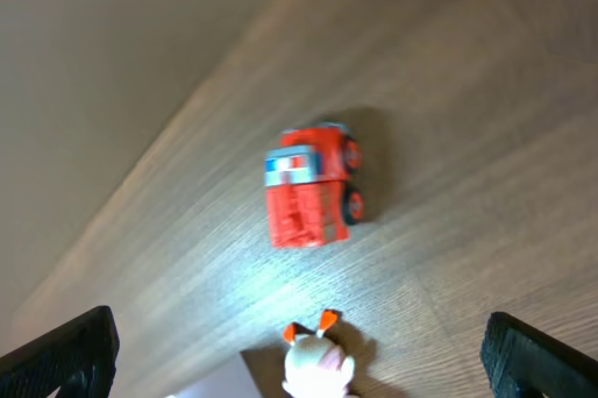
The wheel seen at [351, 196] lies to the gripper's right.
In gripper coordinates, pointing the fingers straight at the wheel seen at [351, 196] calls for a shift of 4 cm to the right and 6 cm down.
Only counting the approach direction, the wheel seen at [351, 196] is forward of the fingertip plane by 21 cm.
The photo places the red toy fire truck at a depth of 27 cm.
